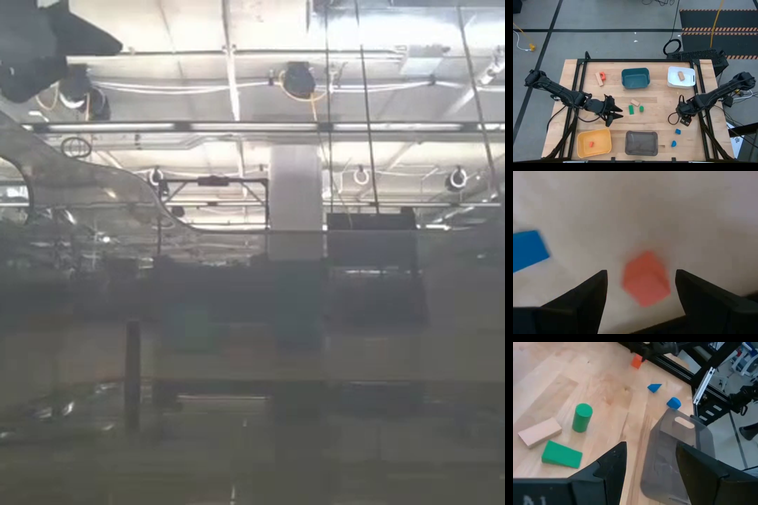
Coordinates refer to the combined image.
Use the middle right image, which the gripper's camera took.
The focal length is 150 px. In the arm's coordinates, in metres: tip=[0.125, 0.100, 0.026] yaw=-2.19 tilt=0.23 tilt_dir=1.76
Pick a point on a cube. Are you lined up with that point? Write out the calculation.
Cube: pixel (645, 277)
Where the gripper would land: (643, 253)
Offset right in the picture: about 0.004 m
Offset up in the picture: about -0.007 m
Picture right, in the arm's axes = (cos(yaw), sin(yaw)) = (cos(-2.19), sin(-2.19)) = (-0.580, -0.814)
Picture up, in the arm's axes = (-sin(yaw), cos(yaw)) = (0.814, -0.580)
Move = offset right * picture right + offset up * picture up = 0.004 * (-0.580, -0.814) + (-0.007) * (0.814, -0.580) = (-0.008, 0.001) m
Goal = tip + move = (0.125, 0.100) + (-0.008, 0.001) = (0.117, 0.101) m
Length of the move = sqrt((-0.008)^2 + 0.001^2) = 0.008 m
Lined up (within 0.02 m)? 0.008 < 0.02, so yes
